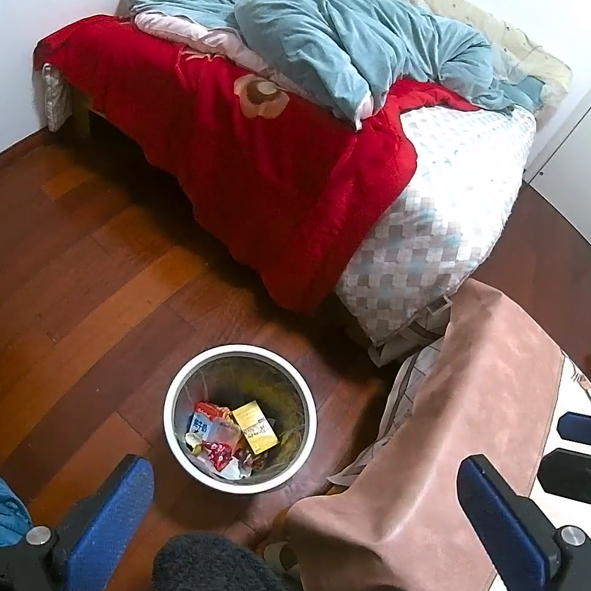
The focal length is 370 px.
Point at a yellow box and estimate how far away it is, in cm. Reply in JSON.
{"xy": [254, 419], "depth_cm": 68.6}
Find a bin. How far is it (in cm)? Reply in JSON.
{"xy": [298, 383], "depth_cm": 59.3}
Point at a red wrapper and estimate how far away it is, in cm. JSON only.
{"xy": [216, 455], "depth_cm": 64.4}
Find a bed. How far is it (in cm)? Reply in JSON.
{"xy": [451, 212], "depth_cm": 59.8}
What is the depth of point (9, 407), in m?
0.640
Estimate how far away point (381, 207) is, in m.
0.620
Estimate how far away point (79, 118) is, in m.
1.023
